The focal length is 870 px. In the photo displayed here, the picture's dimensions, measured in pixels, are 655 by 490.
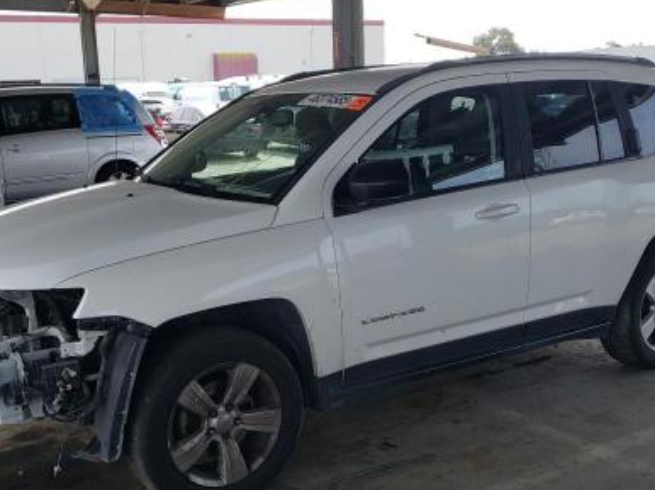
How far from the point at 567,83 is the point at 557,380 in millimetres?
1820

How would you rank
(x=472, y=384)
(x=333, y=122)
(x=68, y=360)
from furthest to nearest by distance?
1. (x=472, y=384)
2. (x=333, y=122)
3. (x=68, y=360)

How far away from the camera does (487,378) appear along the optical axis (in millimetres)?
5522

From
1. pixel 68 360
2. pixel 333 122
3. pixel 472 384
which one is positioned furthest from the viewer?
pixel 472 384

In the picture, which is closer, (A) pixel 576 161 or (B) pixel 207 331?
(B) pixel 207 331

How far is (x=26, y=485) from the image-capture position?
414 cm

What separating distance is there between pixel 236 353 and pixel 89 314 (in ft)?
2.15

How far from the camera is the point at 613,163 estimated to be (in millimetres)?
5051

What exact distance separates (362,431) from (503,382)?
117 cm

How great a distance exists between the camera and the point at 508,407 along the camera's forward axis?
504 cm

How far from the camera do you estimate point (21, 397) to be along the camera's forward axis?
11.5 feet

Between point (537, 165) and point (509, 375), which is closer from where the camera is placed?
point (537, 165)

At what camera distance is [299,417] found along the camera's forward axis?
3970 mm

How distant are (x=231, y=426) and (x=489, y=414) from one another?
5.80 ft

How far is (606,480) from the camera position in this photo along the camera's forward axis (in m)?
4.10

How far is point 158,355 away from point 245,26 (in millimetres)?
59011

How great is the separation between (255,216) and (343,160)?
523mm

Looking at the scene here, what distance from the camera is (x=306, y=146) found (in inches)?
166

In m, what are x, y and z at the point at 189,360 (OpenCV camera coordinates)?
(-0.58, 0.48, 3.60)

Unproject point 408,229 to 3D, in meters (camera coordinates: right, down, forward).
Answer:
(0.38, -0.07, 4.15)

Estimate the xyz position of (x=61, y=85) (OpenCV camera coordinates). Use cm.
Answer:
(-374, -224, 1236)

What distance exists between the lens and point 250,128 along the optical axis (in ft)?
15.7

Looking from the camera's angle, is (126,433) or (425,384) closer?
(126,433)
